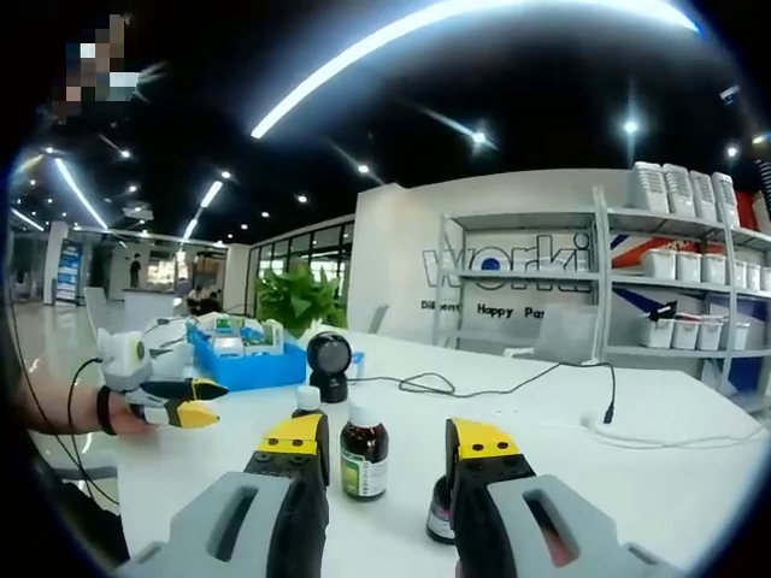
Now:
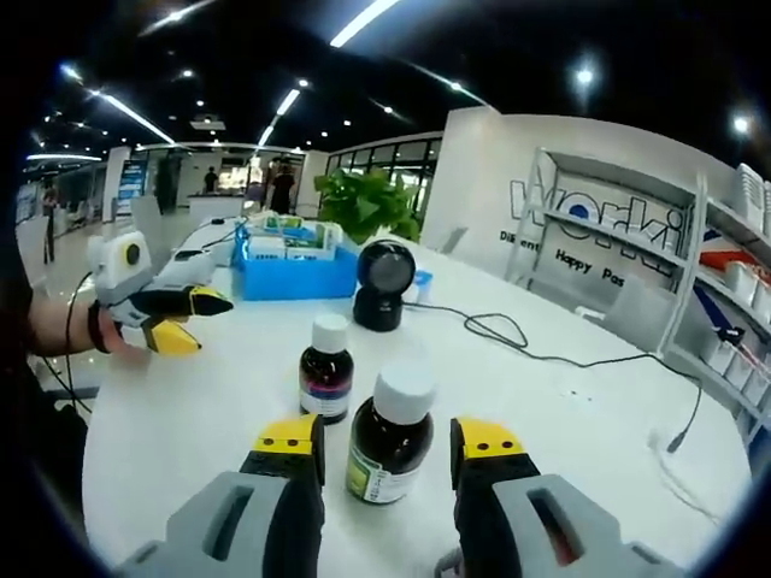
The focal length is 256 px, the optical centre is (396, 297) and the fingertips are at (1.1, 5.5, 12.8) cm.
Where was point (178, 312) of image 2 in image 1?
[184, 398]
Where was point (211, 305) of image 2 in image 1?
[210, 391]
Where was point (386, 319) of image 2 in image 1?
[336, 393]
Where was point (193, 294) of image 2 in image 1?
[195, 383]
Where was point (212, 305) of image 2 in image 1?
[211, 391]
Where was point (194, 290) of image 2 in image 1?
[195, 380]
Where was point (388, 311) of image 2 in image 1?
[337, 386]
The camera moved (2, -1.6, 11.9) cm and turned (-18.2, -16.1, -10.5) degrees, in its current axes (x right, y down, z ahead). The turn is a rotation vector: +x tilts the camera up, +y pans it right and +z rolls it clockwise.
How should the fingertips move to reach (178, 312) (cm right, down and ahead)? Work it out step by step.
Match in image 1: (184, 398)
Lens distortion: too large to triangulate
Depth by eye ≈ 20.5 cm
Right of the camera ≈ -24.0 cm
Down from the camera ≈ 1.7 cm
From the fingertips = (right, down, depth) - fingertips = (-24.0, 1.7, 20.5) - (1.1, 5.5, 12.8) = (-25.1, -3.8, 7.7) cm
Between the fingers? no
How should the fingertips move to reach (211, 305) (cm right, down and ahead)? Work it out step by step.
Match in image 1: (210, 391)
Lens distortion: too large to triangulate
Depth by eye ≈ 21.4 cm
Right of the camera ≈ -19.2 cm
Down from the camera ≈ 0.8 cm
From the fingertips = (right, down, depth) - fingertips = (-19.2, 0.8, 21.4) - (1.1, 5.5, 12.8) = (-20.3, -4.7, 8.6) cm
Between the fingers? no
